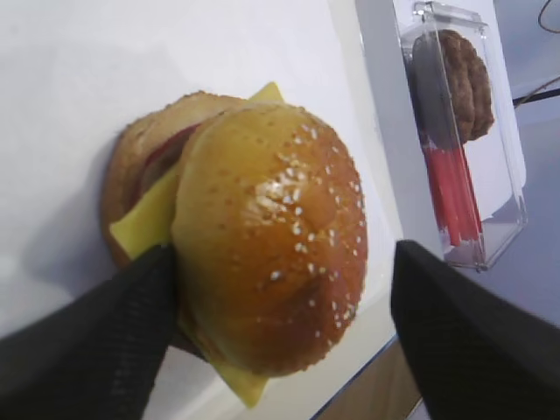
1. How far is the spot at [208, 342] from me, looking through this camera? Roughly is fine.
approximately 0.12 meters
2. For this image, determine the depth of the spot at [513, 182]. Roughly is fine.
approximately 0.40 meters
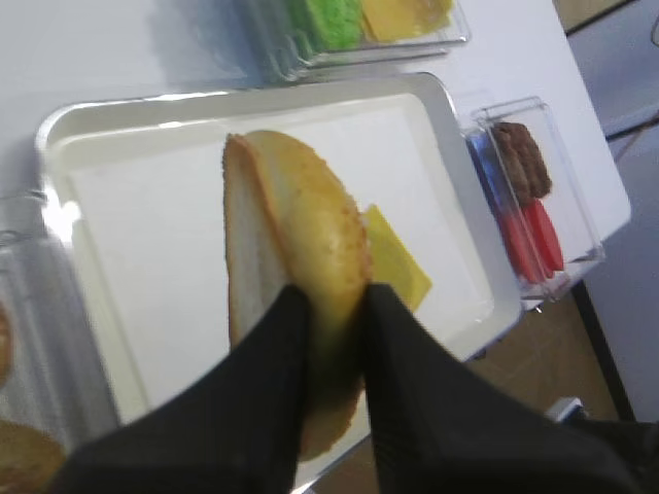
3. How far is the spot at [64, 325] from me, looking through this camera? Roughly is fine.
approximately 0.27 meters
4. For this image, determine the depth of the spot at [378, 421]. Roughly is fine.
approximately 0.10 meters
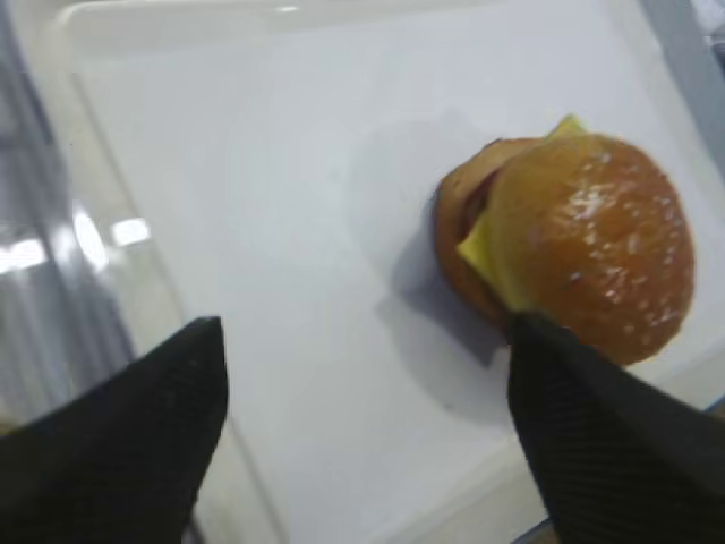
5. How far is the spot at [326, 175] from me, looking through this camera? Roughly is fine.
approximately 0.23 meters
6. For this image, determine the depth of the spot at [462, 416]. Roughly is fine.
approximately 0.23 meters
